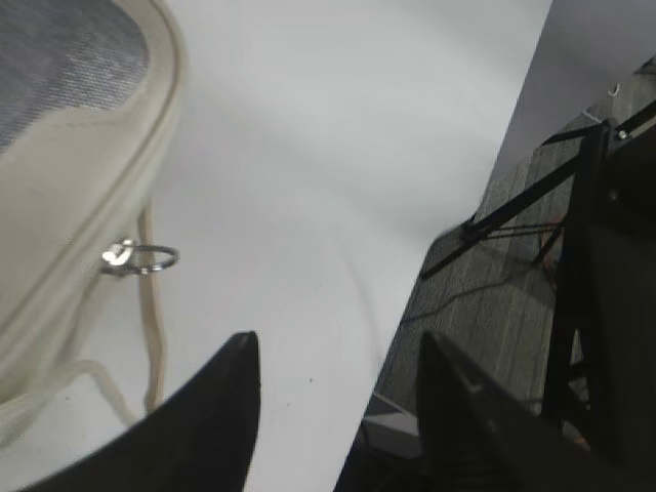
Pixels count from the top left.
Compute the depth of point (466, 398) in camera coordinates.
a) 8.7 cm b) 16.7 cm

a

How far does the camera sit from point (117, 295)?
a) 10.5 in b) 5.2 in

a

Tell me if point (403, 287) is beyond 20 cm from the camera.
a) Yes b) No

a

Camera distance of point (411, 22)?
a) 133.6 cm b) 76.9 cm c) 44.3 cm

c

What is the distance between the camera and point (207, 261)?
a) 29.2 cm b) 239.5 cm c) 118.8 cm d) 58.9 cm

a

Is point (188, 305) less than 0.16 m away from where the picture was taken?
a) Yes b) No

b

